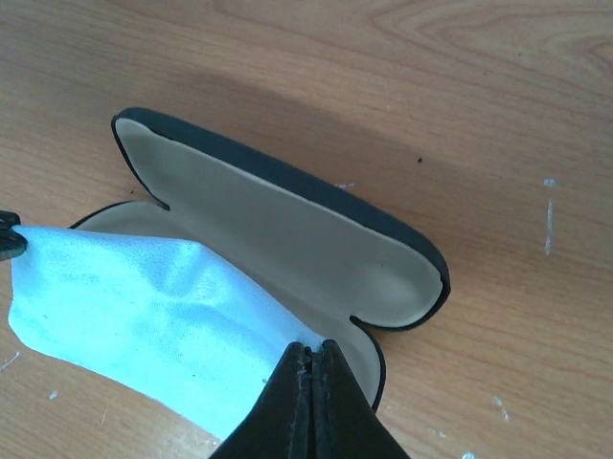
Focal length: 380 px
**If you stretched a string from the point at [124, 373] straight to the point at [385, 83], how long would it be, in centimetres? Roughly is fine. Leave out the unit.**
17

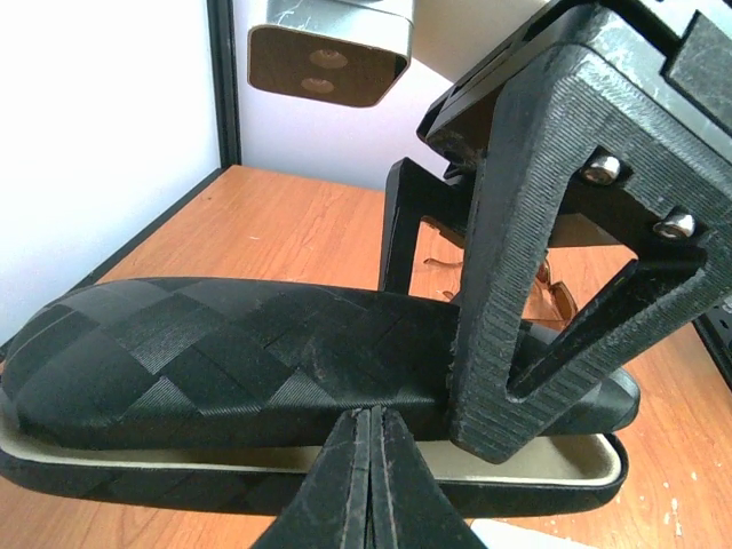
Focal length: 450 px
**If you stretched a string from the point at [56, 519] straight to the point at [535, 231], how long would it be, in centimetres? Roughly is fine. Leave out the unit.**
38

